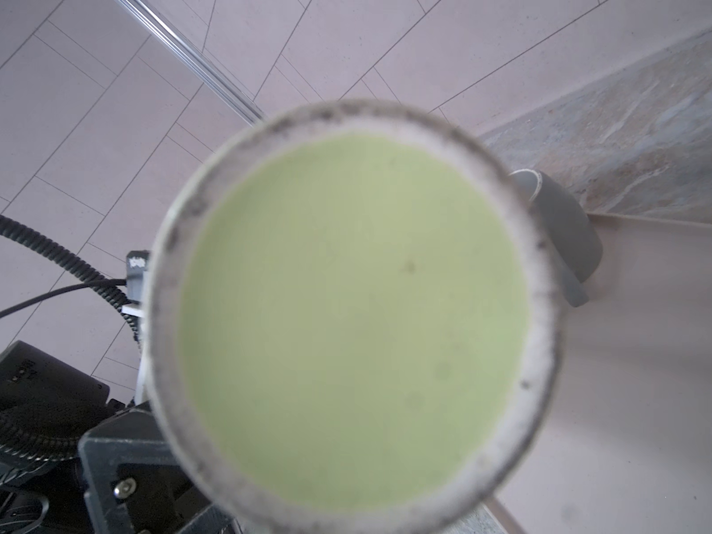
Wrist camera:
depth reading for the spot at pixel (634, 491) (cm)	19.1
the spot at pixel (604, 255) z distance from camera (cm)	28.4
farther one between the spot at pixel (642, 463) and the spot at pixel (276, 41)	spot at pixel (276, 41)
greater camera distance (the spot at pixel (703, 349), the spot at pixel (572, 74))	spot at pixel (572, 74)
the spot at pixel (63, 390) distance from viewpoint (cm)	17.6
